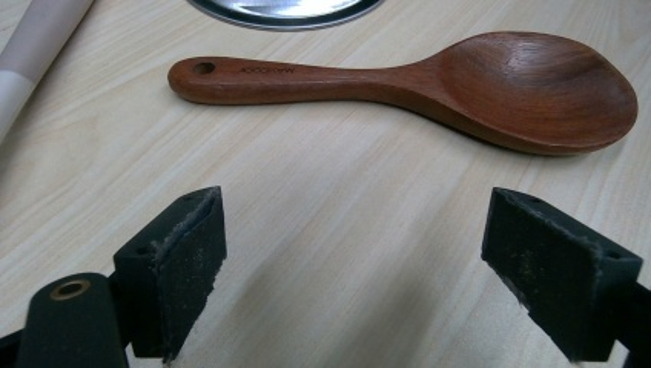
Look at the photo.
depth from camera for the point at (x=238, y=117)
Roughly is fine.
6 inches

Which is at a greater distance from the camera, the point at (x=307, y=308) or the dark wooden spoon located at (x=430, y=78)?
the dark wooden spoon located at (x=430, y=78)

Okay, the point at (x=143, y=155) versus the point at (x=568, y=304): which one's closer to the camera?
the point at (x=568, y=304)

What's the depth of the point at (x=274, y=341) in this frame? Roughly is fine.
4 inches

